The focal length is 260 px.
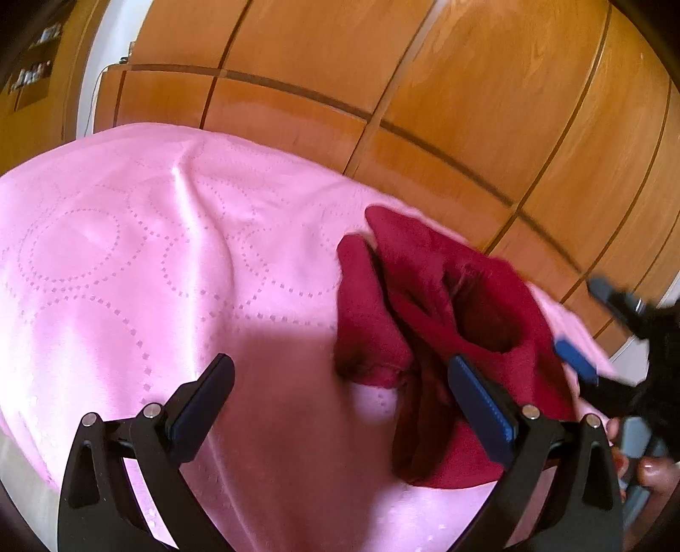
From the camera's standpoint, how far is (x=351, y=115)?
1.445ft

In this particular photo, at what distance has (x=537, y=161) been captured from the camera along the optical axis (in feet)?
1.356

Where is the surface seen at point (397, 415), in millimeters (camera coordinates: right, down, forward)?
(37, 85, 152)

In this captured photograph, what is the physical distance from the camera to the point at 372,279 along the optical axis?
0.193 meters

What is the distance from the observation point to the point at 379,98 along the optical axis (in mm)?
411

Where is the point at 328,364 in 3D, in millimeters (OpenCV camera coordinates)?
(-7, 51, 161)

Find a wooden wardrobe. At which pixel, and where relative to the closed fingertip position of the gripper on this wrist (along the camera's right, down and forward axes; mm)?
[382, 85], offset (84, -417, 264)

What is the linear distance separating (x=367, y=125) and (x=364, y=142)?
3.6 cm

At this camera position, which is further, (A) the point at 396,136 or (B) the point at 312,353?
(A) the point at 396,136

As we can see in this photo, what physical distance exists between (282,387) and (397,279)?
0.106 m

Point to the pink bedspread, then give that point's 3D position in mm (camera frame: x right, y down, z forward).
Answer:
(148, 263), at (-134, -14, 148)

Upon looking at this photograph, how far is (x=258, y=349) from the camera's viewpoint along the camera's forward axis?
14.6 centimetres

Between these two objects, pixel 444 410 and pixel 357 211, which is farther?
pixel 357 211

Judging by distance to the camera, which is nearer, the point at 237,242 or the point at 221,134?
the point at 237,242

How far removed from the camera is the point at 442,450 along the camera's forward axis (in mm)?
100

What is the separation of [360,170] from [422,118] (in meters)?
0.173

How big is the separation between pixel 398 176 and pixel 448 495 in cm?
53.3

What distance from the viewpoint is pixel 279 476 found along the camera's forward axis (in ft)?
0.316

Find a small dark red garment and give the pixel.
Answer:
[446,322]

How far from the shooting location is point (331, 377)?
0.505ft
